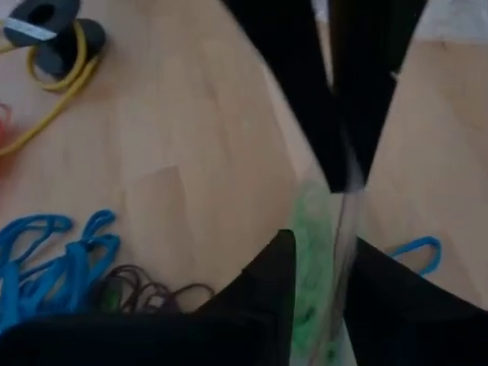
The TCP, moving up or down in the tool frame to center on the black spool, needs to go 3.6 inches up.
Measured along the approach axis, the fingertips are short of the black spool by 8.1 inches.
To line up with the black spool, the gripper must shift left.
